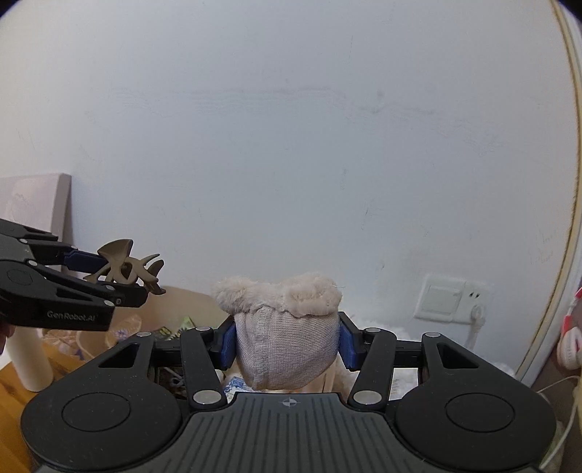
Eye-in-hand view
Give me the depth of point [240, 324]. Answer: Point [240, 324] is at a depth of 11.6 cm.
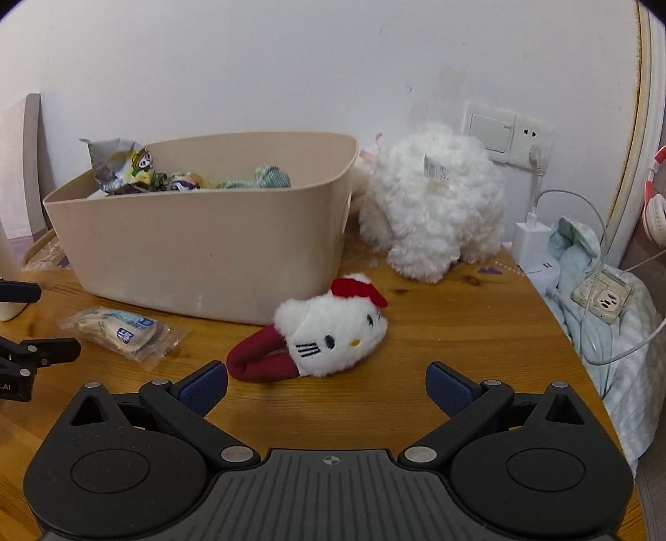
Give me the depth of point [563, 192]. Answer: Point [563, 192] is at a depth of 41.8 cm.
